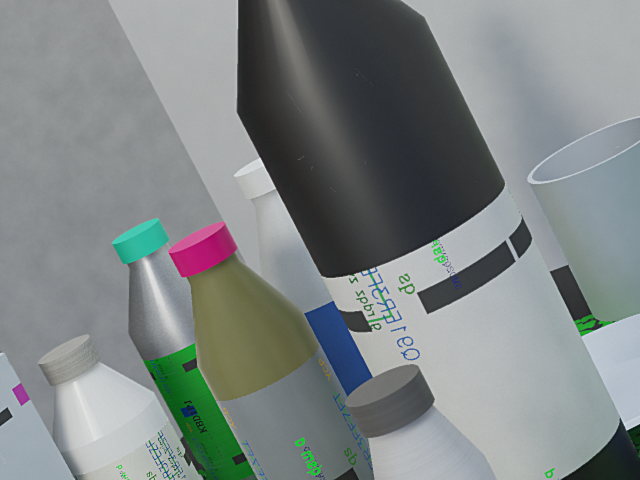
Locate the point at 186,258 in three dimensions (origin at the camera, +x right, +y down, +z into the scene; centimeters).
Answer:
(-6.2, 0.9, 89.1)

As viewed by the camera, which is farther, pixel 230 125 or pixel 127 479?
pixel 230 125

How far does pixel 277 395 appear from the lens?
89.0 centimetres

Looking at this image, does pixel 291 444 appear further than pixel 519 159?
No

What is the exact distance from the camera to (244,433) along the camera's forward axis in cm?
90.3

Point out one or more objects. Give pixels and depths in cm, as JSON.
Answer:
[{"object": "bottle", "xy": [109, 420], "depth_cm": 98.1}]

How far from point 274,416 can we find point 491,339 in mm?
143

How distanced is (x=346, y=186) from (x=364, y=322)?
0.06m

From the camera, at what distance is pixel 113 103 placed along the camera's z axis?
4225 mm

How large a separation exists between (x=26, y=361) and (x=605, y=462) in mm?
3505

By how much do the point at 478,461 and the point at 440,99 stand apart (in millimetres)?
162

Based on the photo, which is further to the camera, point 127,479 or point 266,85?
point 127,479

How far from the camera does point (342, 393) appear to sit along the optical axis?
0.91 meters

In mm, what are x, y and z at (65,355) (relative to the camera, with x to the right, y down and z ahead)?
(-130, 59, 985)

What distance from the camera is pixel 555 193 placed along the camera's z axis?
1075 mm

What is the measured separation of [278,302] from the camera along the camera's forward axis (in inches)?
35.42

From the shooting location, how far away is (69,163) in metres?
4.21

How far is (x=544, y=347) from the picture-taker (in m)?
0.80
